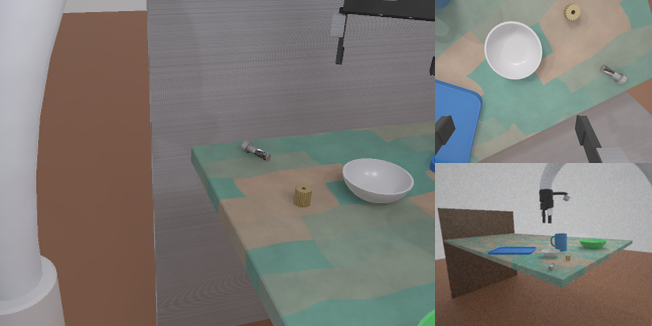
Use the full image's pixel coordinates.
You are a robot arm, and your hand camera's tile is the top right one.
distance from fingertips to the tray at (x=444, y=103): 27 cm
